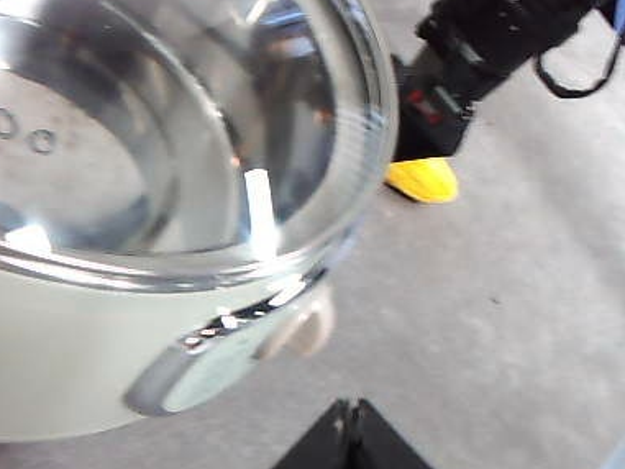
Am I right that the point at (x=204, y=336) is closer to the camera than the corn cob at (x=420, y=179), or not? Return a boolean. True
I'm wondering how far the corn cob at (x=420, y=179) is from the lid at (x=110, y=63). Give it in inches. 8 inches.
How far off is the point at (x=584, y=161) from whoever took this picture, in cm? 67 centimetres.
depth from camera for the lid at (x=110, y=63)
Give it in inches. 14 inches.
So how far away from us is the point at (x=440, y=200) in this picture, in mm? 514 millimetres.
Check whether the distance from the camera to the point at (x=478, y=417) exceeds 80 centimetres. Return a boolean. False
